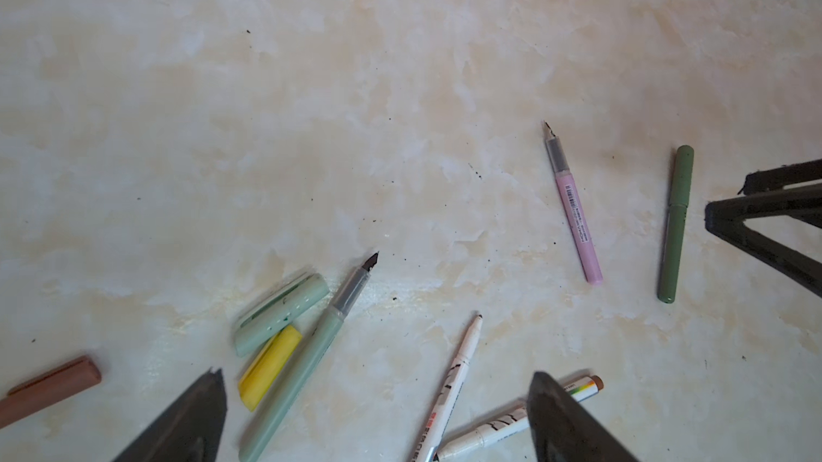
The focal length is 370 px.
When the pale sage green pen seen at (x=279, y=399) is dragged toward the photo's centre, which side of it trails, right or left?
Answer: left
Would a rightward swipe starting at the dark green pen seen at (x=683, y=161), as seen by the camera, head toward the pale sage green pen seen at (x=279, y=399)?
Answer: no
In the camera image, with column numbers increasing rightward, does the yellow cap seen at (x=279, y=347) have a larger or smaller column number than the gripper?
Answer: smaller
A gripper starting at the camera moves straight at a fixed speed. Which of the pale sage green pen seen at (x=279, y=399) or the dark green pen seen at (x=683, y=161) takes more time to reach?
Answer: the dark green pen
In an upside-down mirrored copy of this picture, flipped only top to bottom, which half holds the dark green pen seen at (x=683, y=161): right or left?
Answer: right
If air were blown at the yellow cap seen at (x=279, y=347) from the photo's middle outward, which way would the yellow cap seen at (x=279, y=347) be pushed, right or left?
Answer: left
